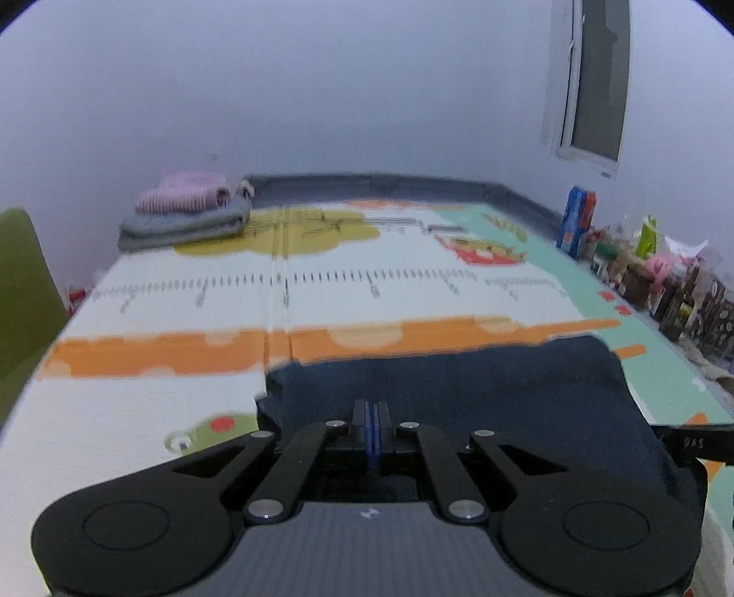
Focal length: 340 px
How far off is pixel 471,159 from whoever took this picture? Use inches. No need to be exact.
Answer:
About 72 inches.
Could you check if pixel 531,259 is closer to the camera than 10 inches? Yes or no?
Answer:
no
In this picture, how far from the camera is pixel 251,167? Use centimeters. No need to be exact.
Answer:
The depth is 164 centimeters.
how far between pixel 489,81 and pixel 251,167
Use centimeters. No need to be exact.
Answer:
Roughly 146 centimeters.
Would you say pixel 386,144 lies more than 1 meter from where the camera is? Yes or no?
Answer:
yes
